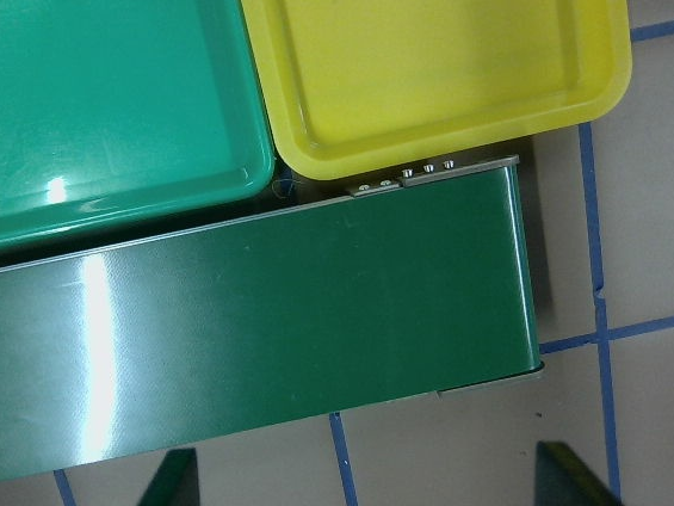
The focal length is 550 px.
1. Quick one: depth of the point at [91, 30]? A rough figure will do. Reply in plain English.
It's about 40 centimetres away.
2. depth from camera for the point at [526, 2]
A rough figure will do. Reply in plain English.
42 centimetres, roughly.
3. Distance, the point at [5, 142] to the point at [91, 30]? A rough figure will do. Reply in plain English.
About 11 centimetres apart.
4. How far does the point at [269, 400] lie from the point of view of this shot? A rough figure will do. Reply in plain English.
39 centimetres from the camera.
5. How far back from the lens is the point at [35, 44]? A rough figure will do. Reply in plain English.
Maybe 40 centimetres.
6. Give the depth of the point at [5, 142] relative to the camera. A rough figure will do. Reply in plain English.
Its depth is about 41 centimetres.
